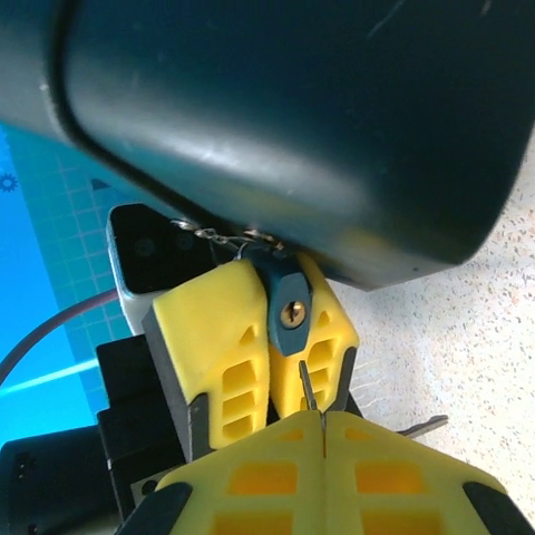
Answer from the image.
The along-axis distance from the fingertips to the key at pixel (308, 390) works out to 37 mm.
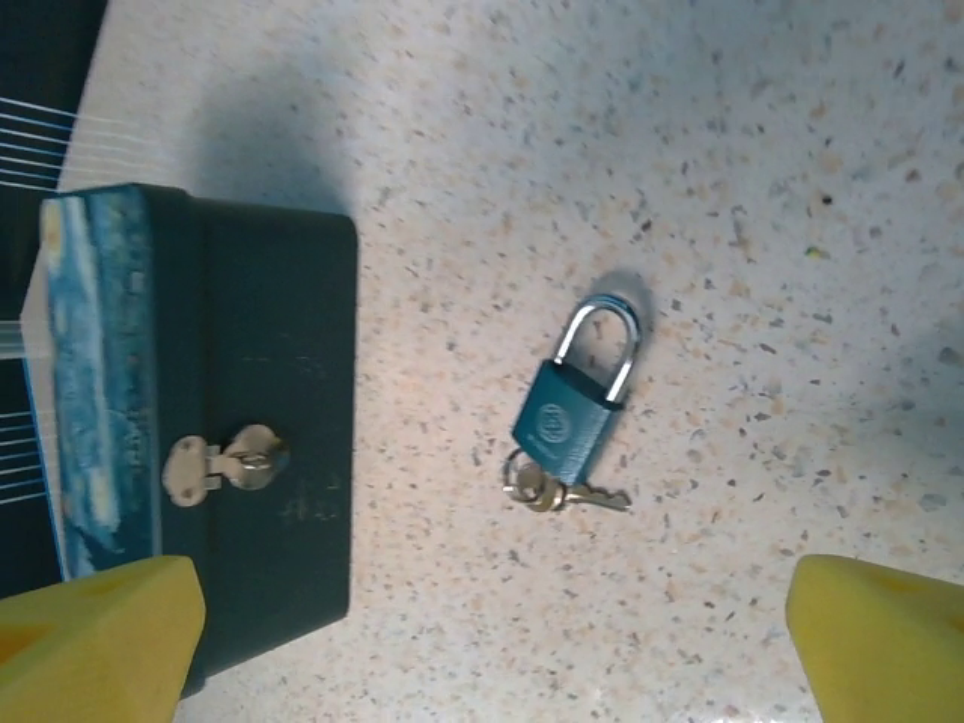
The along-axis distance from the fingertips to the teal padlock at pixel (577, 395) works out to 59 mm.
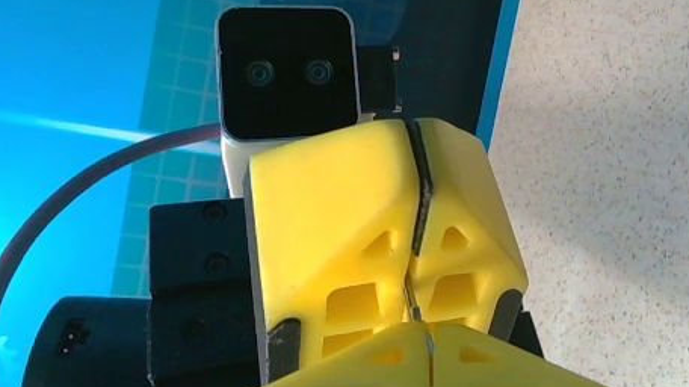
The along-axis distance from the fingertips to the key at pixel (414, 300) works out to 14 mm.
